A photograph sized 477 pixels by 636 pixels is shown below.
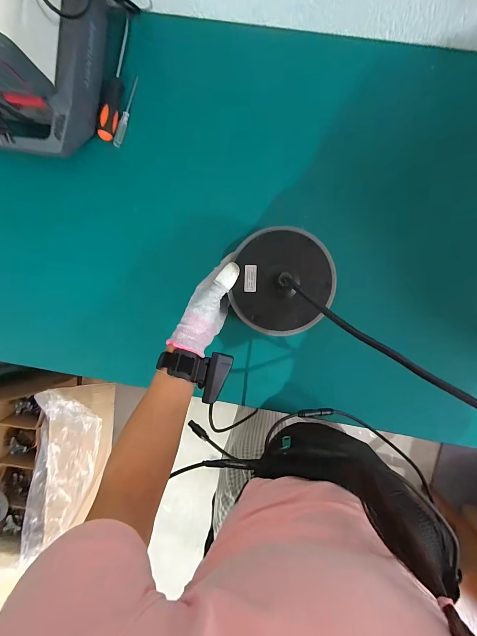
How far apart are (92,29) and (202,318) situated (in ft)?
1.469

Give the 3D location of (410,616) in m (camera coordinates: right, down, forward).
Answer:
(0.092, 0.159, 0.157)

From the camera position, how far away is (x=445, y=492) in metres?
1.210

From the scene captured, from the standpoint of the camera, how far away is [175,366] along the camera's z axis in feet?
1.238

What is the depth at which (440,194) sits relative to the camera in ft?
1.558

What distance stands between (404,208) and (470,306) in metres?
0.198

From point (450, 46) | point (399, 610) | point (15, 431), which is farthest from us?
point (15, 431)

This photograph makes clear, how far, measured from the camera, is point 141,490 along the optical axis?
0.987 ft

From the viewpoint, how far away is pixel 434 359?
0.490m

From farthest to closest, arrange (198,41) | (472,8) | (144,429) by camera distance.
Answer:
(198,41) → (472,8) → (144,429)

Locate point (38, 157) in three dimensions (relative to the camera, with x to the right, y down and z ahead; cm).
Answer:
(-33.3, -26.8, 49.2)

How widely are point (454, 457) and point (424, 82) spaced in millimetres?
1352

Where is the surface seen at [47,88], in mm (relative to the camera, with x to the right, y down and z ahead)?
(-254, -304, 392)

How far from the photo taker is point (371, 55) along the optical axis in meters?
0.503

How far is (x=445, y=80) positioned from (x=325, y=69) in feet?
0.652

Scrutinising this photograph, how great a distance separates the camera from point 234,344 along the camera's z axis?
0.490 m

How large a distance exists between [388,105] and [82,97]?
0.499 metres

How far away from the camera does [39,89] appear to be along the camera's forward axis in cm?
39.0

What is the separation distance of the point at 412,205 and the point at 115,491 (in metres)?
0.601

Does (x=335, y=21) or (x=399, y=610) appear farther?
(x=335, y=21)

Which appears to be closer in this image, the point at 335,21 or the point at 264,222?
the point at 335,21

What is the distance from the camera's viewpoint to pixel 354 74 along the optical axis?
527 millimetres

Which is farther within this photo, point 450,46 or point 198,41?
point 198,41
